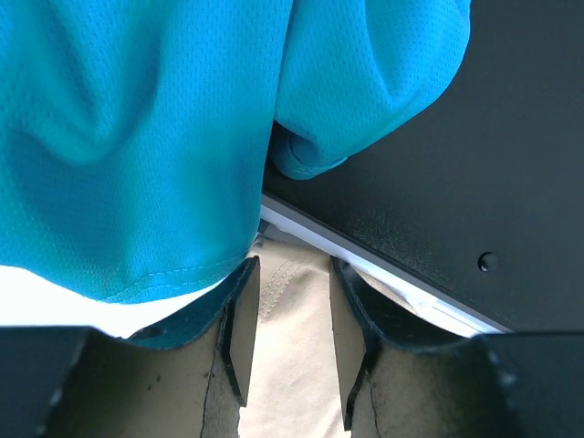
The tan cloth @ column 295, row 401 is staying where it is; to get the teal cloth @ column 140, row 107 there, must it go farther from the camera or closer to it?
Farther.
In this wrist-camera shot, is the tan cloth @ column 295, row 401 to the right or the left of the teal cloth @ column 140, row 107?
Right.
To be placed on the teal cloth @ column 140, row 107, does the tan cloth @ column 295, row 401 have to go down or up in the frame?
Up.
